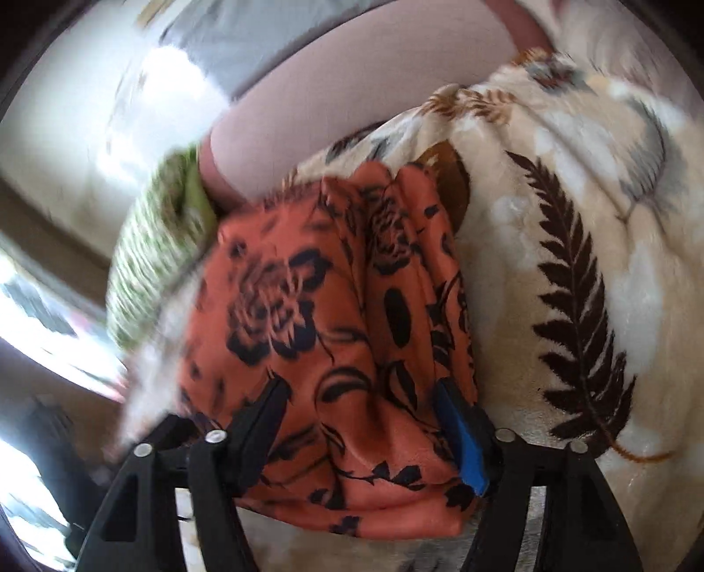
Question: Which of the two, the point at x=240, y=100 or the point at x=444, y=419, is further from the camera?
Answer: the point at x=240, y=100

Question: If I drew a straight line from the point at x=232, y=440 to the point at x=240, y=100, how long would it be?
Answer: 63.3 centimetres

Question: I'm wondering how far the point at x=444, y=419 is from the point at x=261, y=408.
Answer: 7.0 centimetres

